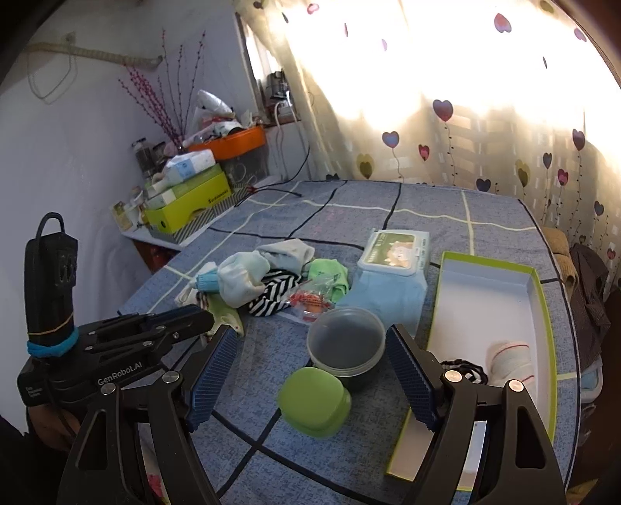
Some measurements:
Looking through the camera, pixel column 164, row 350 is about 5 inches away.
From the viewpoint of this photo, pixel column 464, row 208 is 17 inches away.
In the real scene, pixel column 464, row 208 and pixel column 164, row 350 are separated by 22 inches, point to point.
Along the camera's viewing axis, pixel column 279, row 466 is 6 inches out.
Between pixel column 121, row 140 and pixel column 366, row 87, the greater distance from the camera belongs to pixel column 121, row 140.
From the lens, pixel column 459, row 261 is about 11 inches away.
